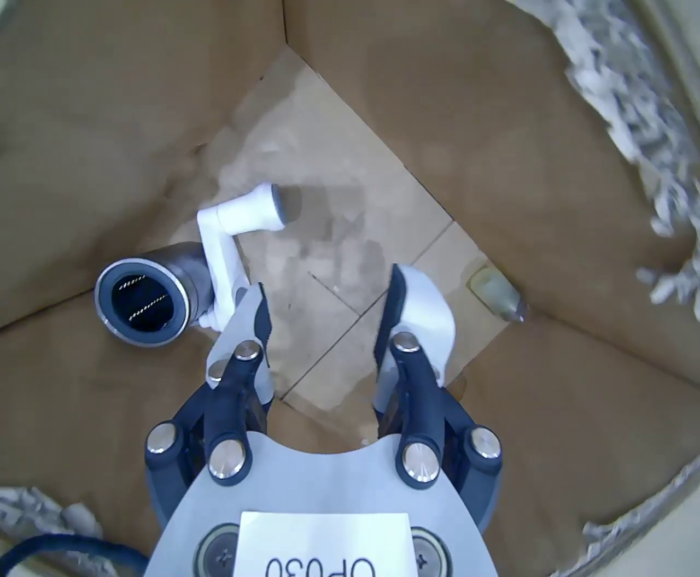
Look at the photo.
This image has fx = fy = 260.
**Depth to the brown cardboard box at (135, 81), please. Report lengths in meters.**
0.102

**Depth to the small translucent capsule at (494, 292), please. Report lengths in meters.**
0.209

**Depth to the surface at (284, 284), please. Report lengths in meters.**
0.214

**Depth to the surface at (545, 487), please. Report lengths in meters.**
0.137

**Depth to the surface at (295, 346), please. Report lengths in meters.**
0.230

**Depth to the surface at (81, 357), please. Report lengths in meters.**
0.152

